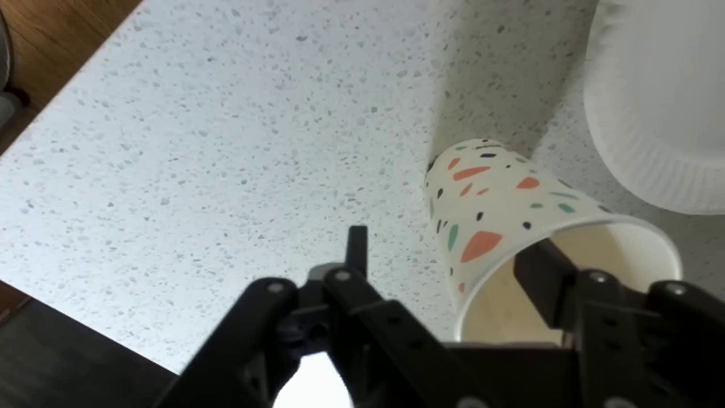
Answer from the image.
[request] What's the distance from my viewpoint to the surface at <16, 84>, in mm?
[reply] 1072 millimetres.
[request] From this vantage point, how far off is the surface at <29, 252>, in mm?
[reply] 241 millimetres.
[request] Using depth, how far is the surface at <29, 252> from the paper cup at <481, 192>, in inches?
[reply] 10.0 inches.
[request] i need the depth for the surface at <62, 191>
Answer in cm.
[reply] 22.6 centimetres.
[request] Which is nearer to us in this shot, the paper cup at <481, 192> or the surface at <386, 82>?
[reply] The paper cup at <481, 192>.
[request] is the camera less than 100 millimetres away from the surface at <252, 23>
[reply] No.
